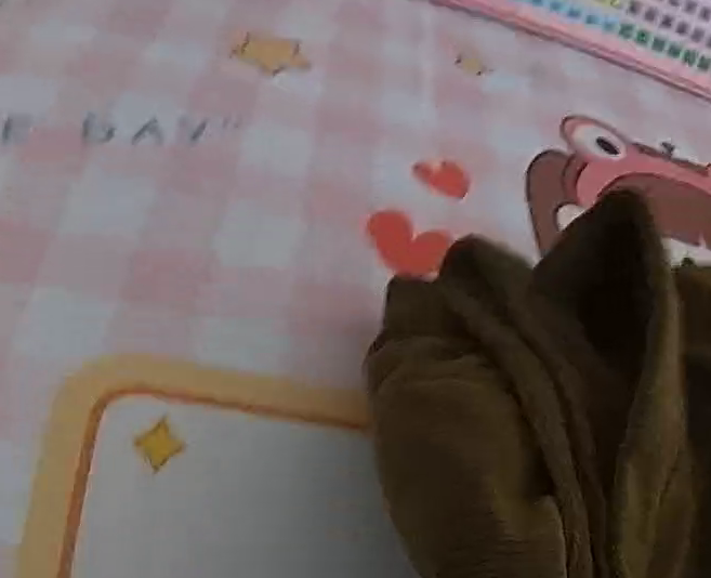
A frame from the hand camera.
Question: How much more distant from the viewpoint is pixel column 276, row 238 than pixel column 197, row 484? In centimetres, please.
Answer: 7.2 centimetres

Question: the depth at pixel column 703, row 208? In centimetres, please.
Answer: 38.2 centimetres

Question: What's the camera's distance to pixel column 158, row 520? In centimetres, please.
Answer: 18.9 centimetres

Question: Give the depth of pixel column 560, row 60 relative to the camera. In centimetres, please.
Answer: 44.9 centimetres

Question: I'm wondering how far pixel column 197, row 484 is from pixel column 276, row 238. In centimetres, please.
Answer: 9.8 centimetres

